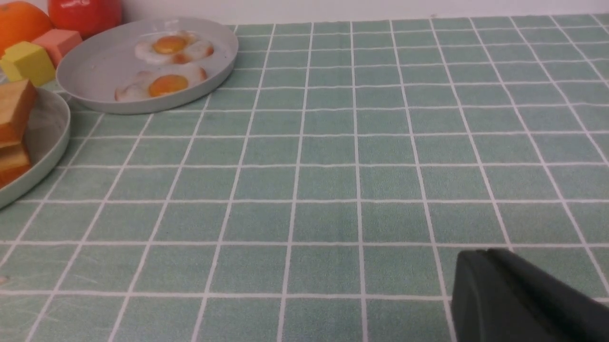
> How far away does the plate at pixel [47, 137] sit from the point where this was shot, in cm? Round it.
38
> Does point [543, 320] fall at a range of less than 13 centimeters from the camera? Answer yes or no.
Yes.
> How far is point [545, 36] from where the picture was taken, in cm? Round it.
47
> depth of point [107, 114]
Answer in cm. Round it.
42
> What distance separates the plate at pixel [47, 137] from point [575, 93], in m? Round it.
0.47
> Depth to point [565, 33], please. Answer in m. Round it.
0.48
